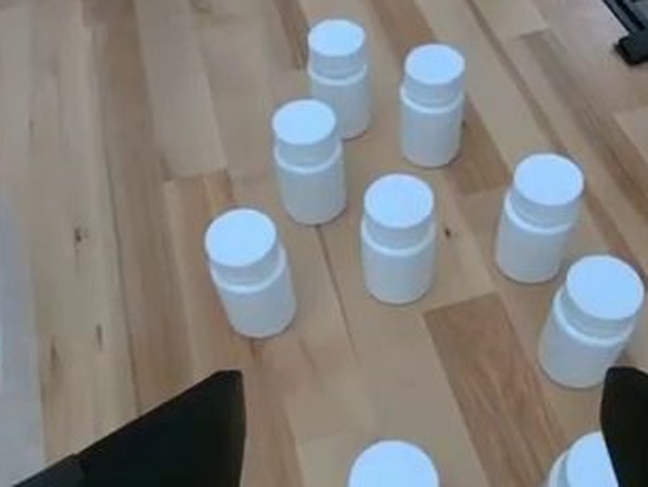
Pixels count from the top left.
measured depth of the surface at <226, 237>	0.346m
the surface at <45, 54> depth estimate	0.562m
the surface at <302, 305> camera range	0.401m
